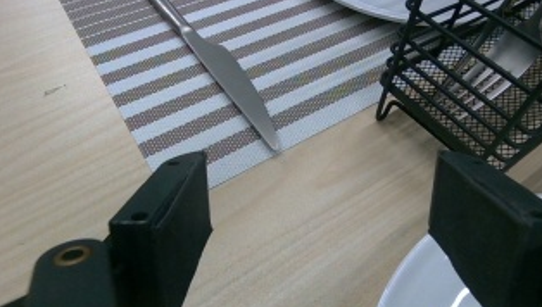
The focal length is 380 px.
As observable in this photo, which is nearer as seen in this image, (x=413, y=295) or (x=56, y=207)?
(x=413, y=295)

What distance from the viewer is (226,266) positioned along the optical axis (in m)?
0.176

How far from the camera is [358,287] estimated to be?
0.169 meters

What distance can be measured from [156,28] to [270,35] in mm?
85

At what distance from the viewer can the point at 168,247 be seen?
0.245 ft

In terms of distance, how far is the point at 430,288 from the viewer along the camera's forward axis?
0.150m

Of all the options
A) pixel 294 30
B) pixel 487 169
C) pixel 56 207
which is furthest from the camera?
pixel 294 30

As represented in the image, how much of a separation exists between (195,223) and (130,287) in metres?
0.024

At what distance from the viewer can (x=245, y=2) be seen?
303mm

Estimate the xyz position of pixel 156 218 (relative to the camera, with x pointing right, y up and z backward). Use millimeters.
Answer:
(-21, -12, -71)

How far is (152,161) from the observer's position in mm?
211

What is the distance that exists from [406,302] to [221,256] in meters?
0.084

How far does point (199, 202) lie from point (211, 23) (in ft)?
0.731

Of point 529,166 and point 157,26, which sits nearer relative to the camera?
point 529,166

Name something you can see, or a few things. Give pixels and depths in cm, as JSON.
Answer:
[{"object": "striped placemat", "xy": [142, 23], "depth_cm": 28.7}, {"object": "table knife", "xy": [209, 56], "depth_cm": 25.9}]

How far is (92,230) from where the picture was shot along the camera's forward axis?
18.7 cm

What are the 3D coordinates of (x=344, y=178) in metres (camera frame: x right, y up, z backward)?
(0.040, -0.014, -0.204)

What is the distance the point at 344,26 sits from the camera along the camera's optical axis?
28.4 cm
